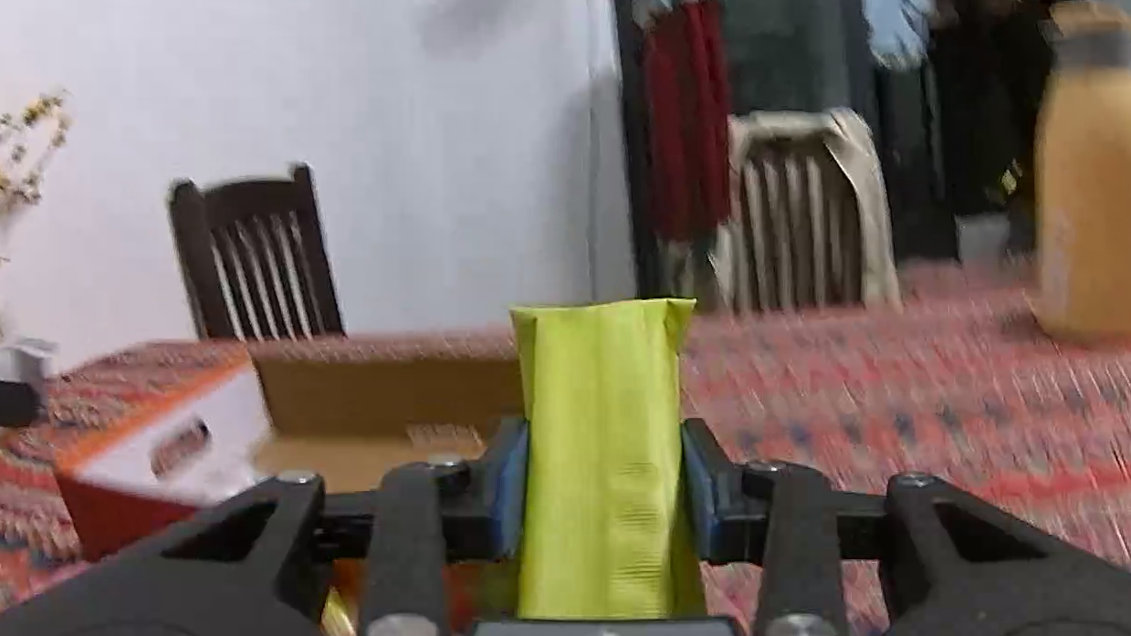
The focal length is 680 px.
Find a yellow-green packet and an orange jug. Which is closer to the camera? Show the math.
Yellow-green packet: at (601, 438), depth ≈ 11.7 cm
Orange jug: at (1099, 181), depth ≈ 48.0 cm
Comparison: 11.7 < 48.0
Closer: yellow-green packet
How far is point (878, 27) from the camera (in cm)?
218.2
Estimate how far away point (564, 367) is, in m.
0.126
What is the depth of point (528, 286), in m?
2.026
